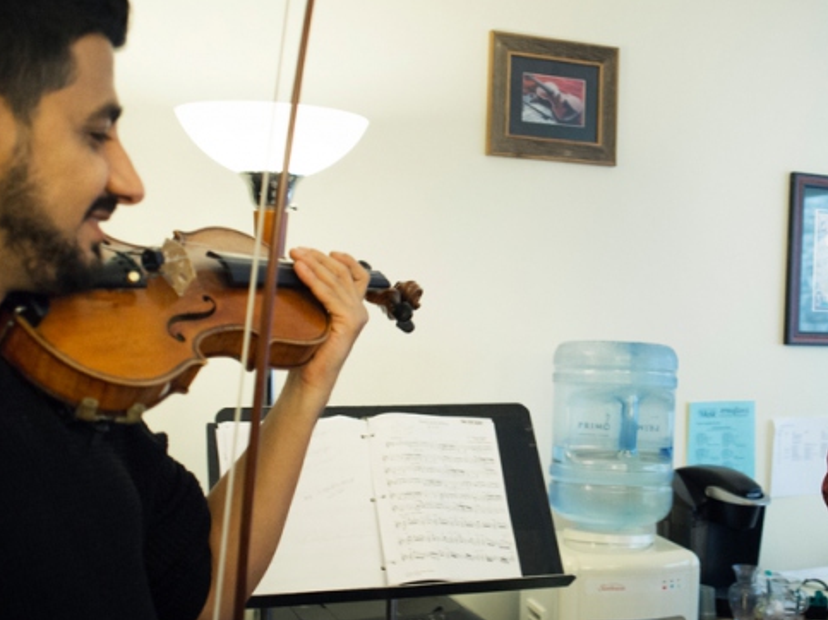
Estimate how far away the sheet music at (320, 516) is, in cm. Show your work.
Edges: (319, 418), (319, 591)
Actual size ≈ 29.9 cm
Size in pixels = 591 - 418 = 173 px
Focal length ≈ 1000 px
Depth = focal length × actual size / size in pixels = 1000 × 29.9 / 173 = 172.8 cm
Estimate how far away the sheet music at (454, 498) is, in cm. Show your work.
Edges: (445, 415), (445, 582)
Actual size ≈ 30.0 cm
Size in pixels = 582 - 415 = 167 px
Depth = focal length × actual size / size in pixels = 1000 × 30.0 / 167 = 179.6 cm
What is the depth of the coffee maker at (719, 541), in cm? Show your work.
Edges: (716, 465), (717, 600)
Actual size ≈ 35.2 cm
Size in pixels = √((717 - 716)² + (600 - 465)²) = 135 px
Depth = focal length × actual size / size in pixels = 1000 × 35.2 / 135 = 260.7 cm
